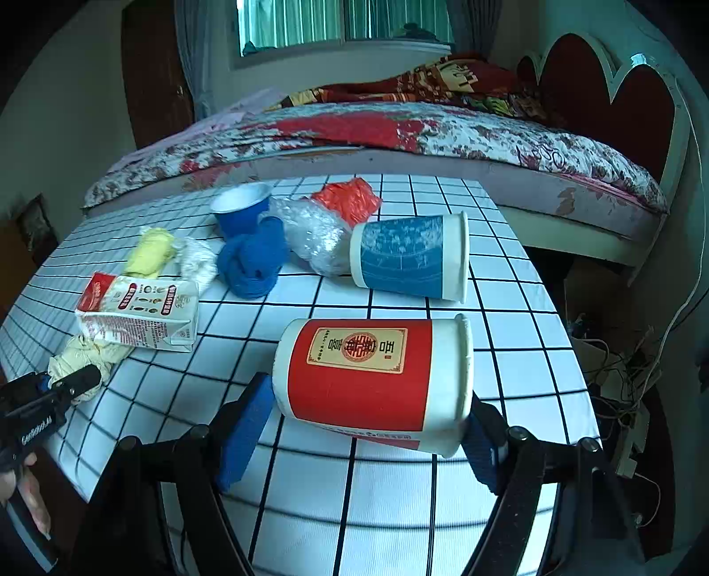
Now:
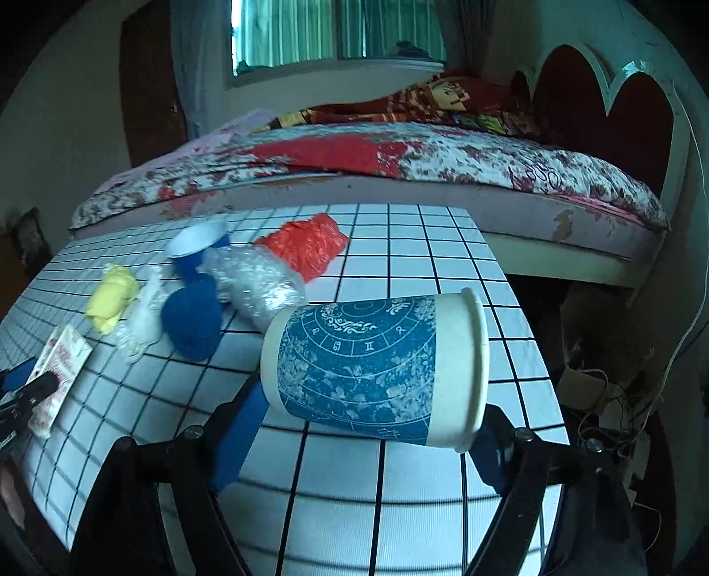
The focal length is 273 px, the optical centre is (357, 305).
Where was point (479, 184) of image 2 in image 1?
[489, 160]
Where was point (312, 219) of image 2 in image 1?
[350, 182]
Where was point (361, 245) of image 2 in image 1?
[390, 207]
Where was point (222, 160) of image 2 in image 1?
[246, 134]
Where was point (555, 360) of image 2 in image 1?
hidden
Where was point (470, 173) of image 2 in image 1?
[481, 150]
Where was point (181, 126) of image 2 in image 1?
[188, 108]
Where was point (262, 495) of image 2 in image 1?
hidden
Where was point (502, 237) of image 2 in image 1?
[510, 209]
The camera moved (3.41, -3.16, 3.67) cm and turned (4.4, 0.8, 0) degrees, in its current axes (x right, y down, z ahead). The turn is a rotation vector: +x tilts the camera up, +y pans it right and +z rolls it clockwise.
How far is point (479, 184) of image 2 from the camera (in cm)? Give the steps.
In image 1: (489, 160)
Lens distortion: too large to triangulate
Depth ~ 41.3 cm
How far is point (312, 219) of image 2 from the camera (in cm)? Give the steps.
In image 1: (350, 182)
Lens distortion: too large to triangulate
Depth ~ 26.3 cm
